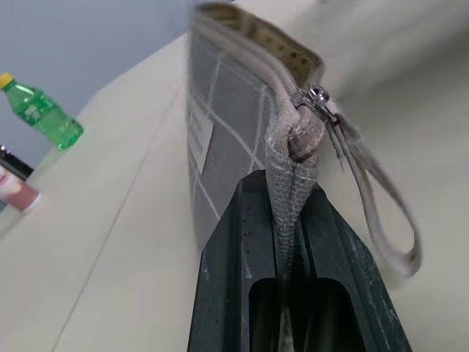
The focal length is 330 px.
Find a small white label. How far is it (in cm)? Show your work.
Pixel: (201, 125)
Endpoints: (200, 108), (200, 174)
Size in pixels = 174 - 108 = 66 px
True size ≈ 3.4 cm
Depth = focal length * true size / size in pixels = 330 * 3.4 / 66 = 17.0 cm
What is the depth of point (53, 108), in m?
0.594
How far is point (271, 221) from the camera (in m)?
0.069
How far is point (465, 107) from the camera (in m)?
0.163
